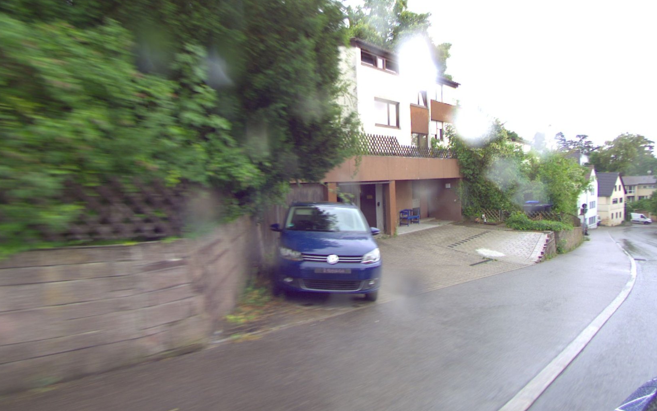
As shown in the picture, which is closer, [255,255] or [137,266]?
[137,266]

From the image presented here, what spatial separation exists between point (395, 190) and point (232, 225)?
1437 cm

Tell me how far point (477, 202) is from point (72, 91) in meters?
20.5

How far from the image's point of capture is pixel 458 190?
2157 cm

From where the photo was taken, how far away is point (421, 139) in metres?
22.1

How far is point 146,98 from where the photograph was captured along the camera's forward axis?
3934 millimetres

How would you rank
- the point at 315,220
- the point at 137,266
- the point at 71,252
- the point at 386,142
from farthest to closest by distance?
the point at 386,142, the point at 315,220, the point at 137,266, the point at 71,252

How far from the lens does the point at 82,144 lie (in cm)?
313

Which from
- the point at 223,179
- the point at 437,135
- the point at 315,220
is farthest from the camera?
the point at 437,135

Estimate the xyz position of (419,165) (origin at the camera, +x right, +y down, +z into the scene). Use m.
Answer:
(4.03, -1.73, 17.96)

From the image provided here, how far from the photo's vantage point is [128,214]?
3.85m

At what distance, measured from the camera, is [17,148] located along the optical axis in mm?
3105

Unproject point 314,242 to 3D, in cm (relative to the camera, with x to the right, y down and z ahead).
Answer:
(-21, 54, 612)

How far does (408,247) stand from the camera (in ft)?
46.6

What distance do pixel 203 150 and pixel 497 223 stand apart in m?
18.0

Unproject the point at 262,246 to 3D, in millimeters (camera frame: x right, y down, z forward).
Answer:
(-1598, 954, 9479)

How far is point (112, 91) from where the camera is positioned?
3.29 m

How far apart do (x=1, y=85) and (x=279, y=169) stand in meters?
4.30

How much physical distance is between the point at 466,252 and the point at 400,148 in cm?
503

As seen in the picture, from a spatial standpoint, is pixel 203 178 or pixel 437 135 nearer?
pixel 203 178

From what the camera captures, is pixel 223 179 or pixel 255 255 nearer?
pixel 223 179

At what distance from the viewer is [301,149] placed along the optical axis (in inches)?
315

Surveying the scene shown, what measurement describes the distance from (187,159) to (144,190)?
0.85 metres
